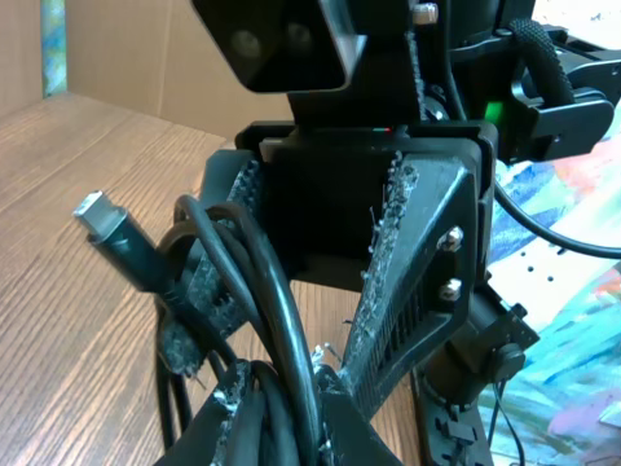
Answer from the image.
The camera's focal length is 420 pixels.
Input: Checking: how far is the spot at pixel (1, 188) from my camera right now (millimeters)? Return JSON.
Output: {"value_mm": 582}
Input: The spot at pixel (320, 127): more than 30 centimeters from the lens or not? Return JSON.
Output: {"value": false}
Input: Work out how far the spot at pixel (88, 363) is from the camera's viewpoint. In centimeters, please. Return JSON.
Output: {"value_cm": 41.4}
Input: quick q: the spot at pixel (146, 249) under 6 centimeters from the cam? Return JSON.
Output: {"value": false}
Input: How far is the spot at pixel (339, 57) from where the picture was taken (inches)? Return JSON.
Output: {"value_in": 4.6}
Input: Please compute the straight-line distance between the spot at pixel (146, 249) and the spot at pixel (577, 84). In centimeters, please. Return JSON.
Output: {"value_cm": 22.7}
